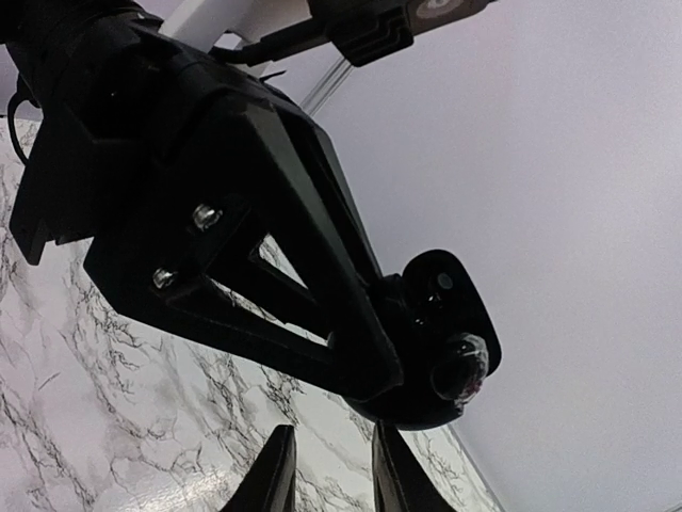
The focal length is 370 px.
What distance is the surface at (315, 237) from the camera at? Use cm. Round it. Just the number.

8

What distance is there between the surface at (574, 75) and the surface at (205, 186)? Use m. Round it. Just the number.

0.71

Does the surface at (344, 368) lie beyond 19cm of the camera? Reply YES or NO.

NO

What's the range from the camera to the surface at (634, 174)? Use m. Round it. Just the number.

0.46

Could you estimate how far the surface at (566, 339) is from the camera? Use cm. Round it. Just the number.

54

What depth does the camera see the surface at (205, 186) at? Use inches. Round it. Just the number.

3

